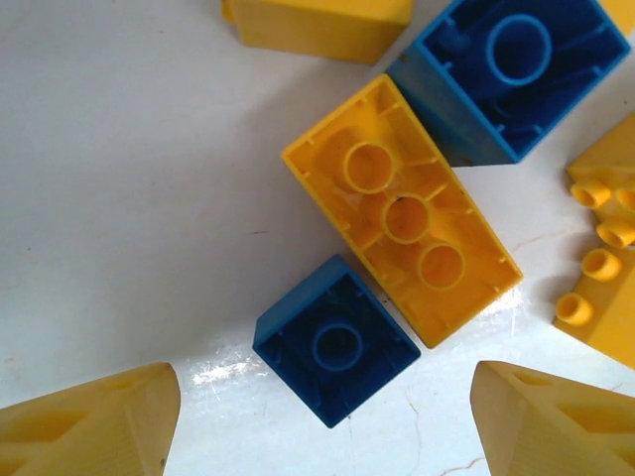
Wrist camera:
[request] Taking depth into account, what's the distance between the small blue brick near column 337, row 340 and the spot at column 576, row 32 (cm)? Just the number.
[reply] 9.0
[request] What's the distance to the spot at column 131, row 292 from the camera position (cm)? Just the number.
[reply] 11.6
[request] what depth is the small blue brick near column 337, row 340 at
Measure in cm. Just the number.
[reply] 10.7
[request] Could you estimate how much farther the spot at column 254, row 194 is from the camera than the spot at column 576, row 32 (cm)? Just the number.
[reply] 3.5
[request] 5 centimeters: is the spot at column 140, row 111 farther than that from the camera?
[reply] yes
[request] What's the distance to the spot at column 164, row 168 from the camera position (cm)? Just the number.
[reply] 11.2
